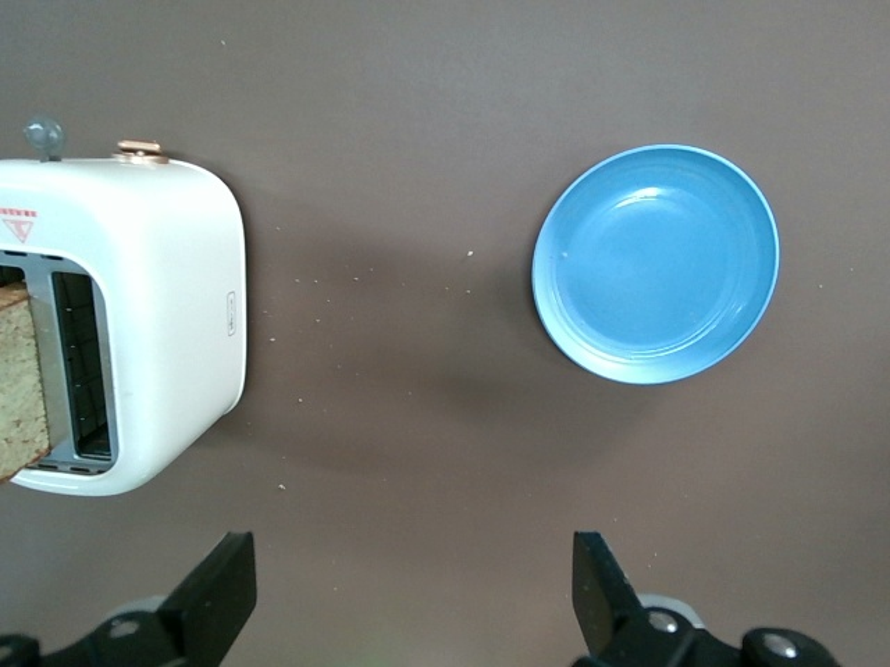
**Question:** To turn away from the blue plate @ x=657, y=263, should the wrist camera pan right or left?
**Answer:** left

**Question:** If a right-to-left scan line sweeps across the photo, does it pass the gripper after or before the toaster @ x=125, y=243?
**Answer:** before

